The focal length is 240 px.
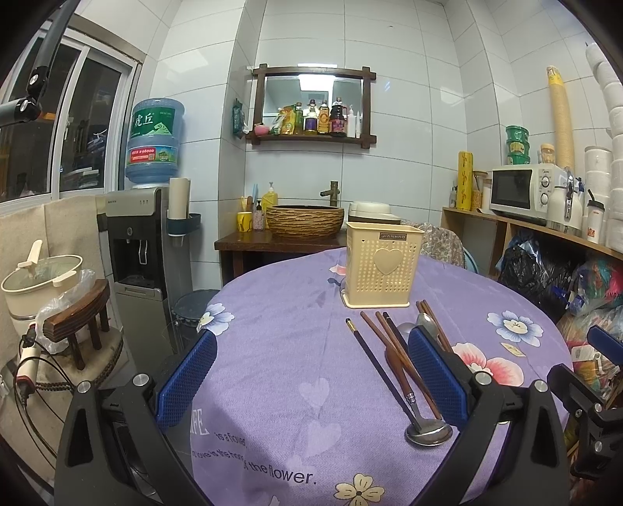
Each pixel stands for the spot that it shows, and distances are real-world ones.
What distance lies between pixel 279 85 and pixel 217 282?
1.26m

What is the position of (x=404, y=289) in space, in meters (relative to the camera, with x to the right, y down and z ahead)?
(0.181, 0.055, 0.443)

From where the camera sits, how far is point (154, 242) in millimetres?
798

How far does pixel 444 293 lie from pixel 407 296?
0.466ft

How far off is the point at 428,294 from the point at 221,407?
0.47 m

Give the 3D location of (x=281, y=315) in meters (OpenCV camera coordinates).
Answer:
(-0.053, 0.094, 0.409)

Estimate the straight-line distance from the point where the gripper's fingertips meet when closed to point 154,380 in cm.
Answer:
8.8

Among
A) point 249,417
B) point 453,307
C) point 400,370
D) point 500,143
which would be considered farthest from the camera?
point 500,143

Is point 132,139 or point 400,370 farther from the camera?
point 132,139

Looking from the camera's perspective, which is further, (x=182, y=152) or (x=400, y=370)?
(x=182, y=152)

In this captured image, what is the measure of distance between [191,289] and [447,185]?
1.68 metres

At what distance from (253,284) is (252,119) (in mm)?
1206

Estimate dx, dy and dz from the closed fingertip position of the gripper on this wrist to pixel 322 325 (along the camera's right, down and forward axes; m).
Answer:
(0.016, 0.070, 0.249)

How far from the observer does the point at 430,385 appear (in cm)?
8.0

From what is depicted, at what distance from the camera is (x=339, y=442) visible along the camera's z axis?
0.17 metres

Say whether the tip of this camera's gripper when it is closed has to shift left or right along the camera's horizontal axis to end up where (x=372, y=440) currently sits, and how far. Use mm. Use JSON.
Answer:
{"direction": "right", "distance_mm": 57}

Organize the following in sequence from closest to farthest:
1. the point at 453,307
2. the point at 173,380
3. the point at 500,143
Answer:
the point at 173,380
the point at 453,307
the point at 500,143

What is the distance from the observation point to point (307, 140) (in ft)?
4.22

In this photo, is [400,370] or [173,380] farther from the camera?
[400,370]

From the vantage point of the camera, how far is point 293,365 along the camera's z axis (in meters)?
0.28

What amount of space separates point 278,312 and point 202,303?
69.9 cm

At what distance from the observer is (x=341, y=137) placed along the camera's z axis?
1220 millimetres

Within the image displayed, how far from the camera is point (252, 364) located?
281 mm

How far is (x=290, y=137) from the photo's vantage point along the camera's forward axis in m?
1.24

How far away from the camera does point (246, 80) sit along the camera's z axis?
42.85 inches

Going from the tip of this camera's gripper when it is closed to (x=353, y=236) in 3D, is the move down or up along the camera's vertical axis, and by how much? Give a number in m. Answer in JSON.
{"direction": "up", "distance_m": 0.078}

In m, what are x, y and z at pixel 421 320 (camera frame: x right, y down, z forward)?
(0.177, 0.096, 0.351)
